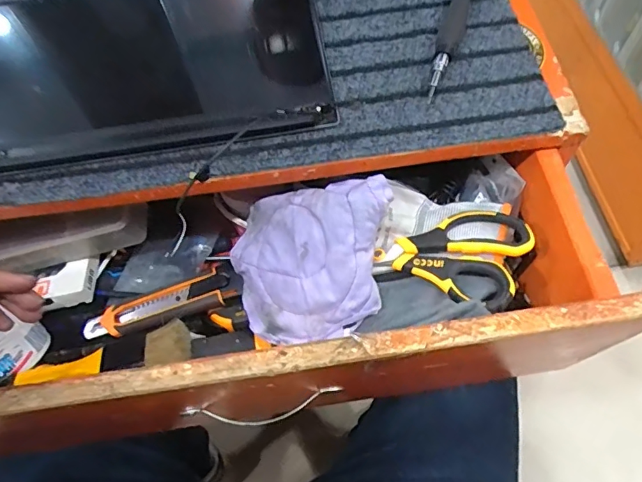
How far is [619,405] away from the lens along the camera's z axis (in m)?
1.02

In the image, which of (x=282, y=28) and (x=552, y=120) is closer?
(x=552, y=120)

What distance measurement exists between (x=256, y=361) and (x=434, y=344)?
11.8 cm

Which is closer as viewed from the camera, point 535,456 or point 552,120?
point 552,120

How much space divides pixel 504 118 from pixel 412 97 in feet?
0.25

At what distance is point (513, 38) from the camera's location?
43.1 cm

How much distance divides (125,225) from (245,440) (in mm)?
665

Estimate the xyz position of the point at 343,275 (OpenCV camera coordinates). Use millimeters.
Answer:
(18, 28, 382)

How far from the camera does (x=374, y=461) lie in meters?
0.48

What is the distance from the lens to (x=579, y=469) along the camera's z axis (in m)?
1.00

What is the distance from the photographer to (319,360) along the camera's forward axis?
0.32m

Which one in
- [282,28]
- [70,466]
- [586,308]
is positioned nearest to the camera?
[586,308]

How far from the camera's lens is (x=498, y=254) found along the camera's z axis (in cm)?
38.9

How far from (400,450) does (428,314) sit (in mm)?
201

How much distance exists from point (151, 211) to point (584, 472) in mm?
1017

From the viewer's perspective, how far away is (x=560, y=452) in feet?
3.34

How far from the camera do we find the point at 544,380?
1.06 meters

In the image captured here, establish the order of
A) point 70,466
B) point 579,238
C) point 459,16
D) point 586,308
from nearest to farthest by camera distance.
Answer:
point 586,308 → point 579,238 → point 459,16 → point 70,466

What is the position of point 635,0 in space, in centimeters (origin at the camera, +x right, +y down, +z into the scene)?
(60.8, -46.4, 92.5)

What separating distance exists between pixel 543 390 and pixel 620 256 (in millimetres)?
366

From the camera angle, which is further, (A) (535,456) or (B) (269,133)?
(A) (535,456)

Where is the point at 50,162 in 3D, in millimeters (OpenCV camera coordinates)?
(-213, -62, 376)

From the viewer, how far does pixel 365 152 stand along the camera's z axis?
0.38 metres
